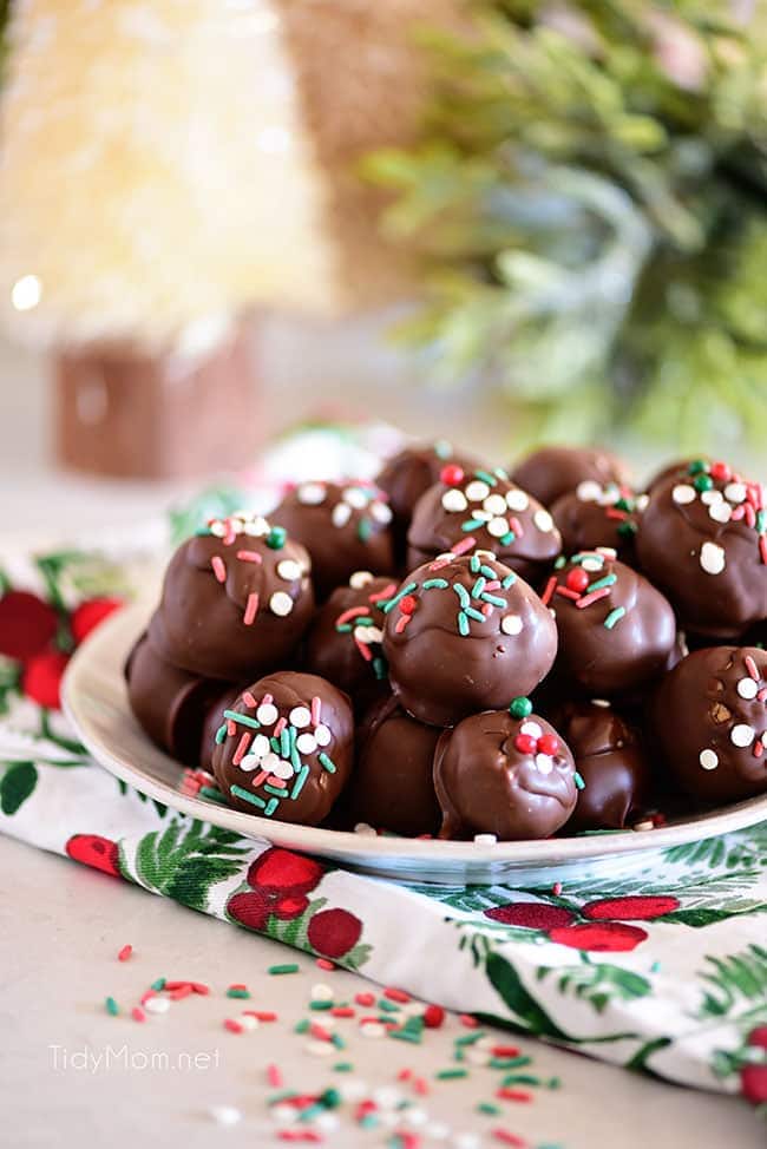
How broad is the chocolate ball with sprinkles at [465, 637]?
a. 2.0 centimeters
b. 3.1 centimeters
b
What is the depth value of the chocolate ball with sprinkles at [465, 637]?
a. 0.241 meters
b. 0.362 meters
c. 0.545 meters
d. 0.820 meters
b
